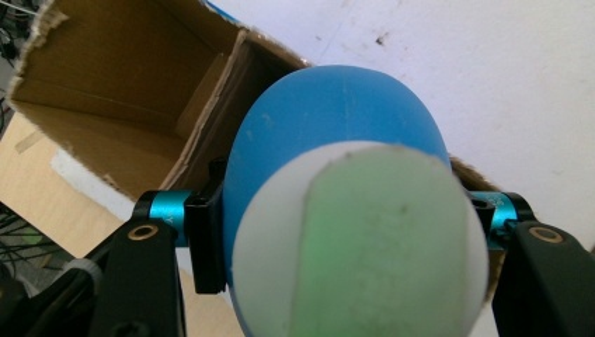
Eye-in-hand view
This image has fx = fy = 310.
> Which sits in front relative to the camera, the spot at [279, 34] or the spot at [549, 282]?
From the camera's viewpoint, the closer of the spot at [279, 34] and the spot at [549, 282] is the spot at [549, 282].
> Which sits in front relative to the camera, the spot at [414, 193] or the spot at [479, 172]?
From the camera's viewpoint, the closer of the spot at [414, 193] and the spot at [479, 172] is the spot at [414, 193].
> Which sits in front relative to the camera, the spot at [288, 240] or the spot at [508, 96]?
From the camera's viewpoint, the closer of the spot at [288, 240] and the spot at [508, 96] is the spot at [288, 240].
> Estimate the camera's range to the spot at [543, 285]. Give it in m. No need to be exact.
The range from the camera to the spot at [543, 285] is 0.06 m.
> Please estimate how far the spot at [549, 282] lies from the spot at [288, 240]. Give it in m. No need to be exact.
A straight line from the spot at [549, 282] to the spot at [288, 240] would be 0.05 m long.
> What is the Euclidean distance between the spot at [479, 172] and the spot at [279, 34] in m? No need to be exact.
The straight-line distance between the spot at [479, 172] and the spot at [279, 34] is 0.23 m.
